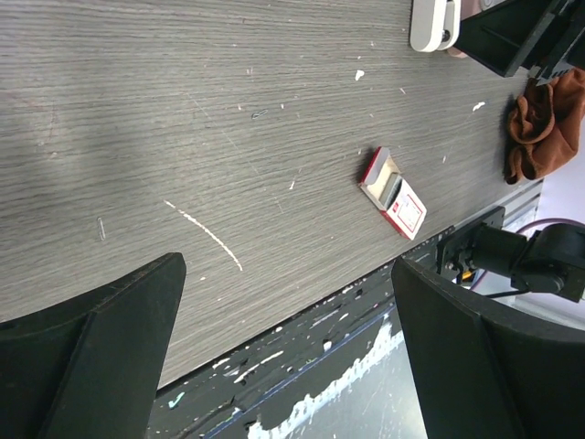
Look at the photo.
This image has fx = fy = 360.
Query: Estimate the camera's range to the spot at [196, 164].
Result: 21.5 cm
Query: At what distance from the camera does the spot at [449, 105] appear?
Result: 39.1 cm
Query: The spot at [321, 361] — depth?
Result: 35.1 cm
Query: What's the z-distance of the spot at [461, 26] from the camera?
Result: 32.2 cm
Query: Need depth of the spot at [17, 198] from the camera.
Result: 16.1 cm
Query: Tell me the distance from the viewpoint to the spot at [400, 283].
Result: 13.6 cm
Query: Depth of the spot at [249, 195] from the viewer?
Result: 24.6 cm
